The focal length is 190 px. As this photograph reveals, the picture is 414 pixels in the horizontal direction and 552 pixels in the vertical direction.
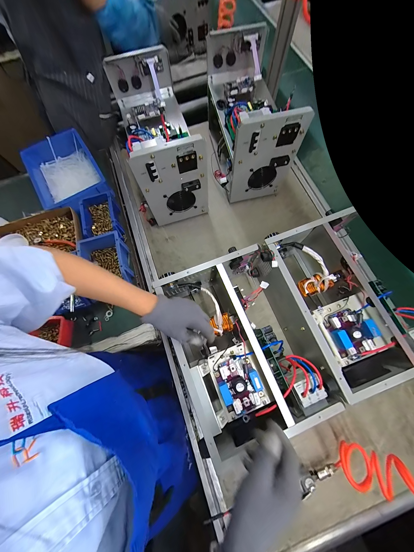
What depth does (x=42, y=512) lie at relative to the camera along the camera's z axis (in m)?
0.145

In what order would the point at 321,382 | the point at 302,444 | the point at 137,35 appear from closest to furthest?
the point at 321,382, the point at 302,444, the point at 137,35

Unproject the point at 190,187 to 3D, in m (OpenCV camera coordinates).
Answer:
(-0.046, -0.242, 0.526)

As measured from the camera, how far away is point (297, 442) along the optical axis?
0.496 metres

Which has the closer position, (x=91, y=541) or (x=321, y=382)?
(x=91, y=541)

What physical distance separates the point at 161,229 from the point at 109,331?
0.364 m

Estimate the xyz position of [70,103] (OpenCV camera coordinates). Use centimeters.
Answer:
(-45.1, -57.2, 63.7)

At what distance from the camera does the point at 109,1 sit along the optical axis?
542mm

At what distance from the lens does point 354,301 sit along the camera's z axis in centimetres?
45.7

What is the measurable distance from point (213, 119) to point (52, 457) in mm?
972

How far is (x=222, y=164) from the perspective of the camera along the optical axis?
0.730m

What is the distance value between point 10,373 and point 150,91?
0.782m

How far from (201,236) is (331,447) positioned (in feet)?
2.264

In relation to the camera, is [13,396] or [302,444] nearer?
[13,396]

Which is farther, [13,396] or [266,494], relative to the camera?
[266,494]

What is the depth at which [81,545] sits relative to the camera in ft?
0.506

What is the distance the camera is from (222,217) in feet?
2.253

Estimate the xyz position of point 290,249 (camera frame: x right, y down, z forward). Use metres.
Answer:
(0.275, -0.087, 0.636)

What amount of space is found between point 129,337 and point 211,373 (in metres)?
0.269

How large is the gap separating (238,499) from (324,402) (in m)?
0.239

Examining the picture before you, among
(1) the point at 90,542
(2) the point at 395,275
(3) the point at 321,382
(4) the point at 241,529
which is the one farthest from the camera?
(2) the point at 395,275

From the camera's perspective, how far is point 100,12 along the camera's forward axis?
21.52 inches

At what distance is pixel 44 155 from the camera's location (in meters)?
0.690
